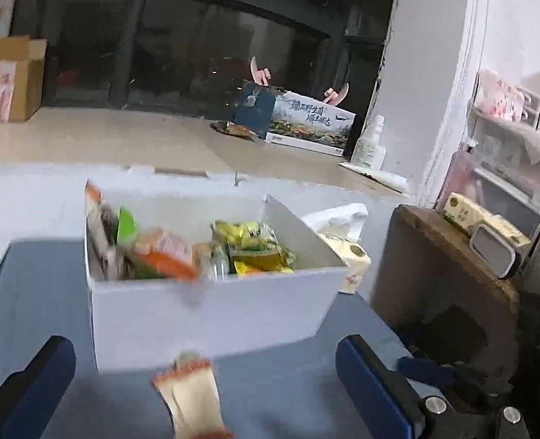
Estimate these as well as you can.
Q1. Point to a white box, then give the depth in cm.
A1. column 214, row 319, 30 cm

